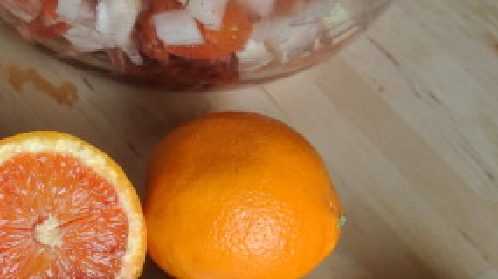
Operator: If I'm looking through this camera, how far away is the whole orange near [238, 203]? Answer in mm. Number only.
Robot: 509
